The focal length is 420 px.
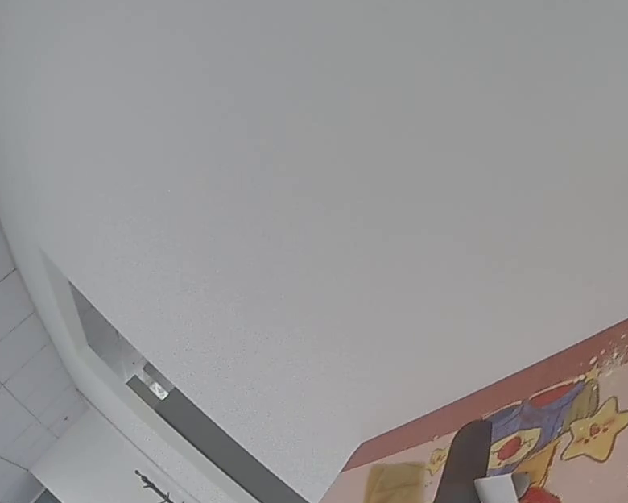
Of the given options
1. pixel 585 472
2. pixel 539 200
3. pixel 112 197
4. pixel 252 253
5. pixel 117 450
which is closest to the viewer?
pixel 585 472

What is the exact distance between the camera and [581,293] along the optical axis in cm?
47.1

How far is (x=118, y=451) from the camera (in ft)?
15.411

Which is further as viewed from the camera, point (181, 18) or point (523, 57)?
point (181, 18)

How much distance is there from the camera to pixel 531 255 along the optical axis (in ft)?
1.637

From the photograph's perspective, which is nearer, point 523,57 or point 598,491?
point 598,491

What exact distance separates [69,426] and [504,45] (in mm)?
5918

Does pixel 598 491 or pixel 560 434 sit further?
pixel 560 434

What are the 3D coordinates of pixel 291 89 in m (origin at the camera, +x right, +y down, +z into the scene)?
(-0.037, -0.235, 0.619)

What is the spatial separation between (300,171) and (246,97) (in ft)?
0.477

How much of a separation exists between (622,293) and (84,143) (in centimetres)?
126.1

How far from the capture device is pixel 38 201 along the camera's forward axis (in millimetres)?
1647

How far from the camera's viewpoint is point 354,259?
0.712m

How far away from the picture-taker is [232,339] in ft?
3.888

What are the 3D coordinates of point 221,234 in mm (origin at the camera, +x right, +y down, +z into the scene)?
(-202, -39, 933)

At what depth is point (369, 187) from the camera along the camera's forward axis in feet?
2.027

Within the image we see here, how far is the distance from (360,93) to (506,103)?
0.625 ft

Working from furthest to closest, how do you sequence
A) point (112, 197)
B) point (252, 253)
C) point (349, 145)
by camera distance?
1. point (112, 197)
2. point (252, 253)
3. point (349, 145)

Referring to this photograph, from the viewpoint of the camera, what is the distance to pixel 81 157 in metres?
1.176

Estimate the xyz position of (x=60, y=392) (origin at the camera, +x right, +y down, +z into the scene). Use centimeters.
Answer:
(-282.4, 136.8, 412.8)

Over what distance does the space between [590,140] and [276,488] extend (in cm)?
324.0

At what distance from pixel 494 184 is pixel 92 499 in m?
5.815

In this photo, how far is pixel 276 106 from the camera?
0.651m
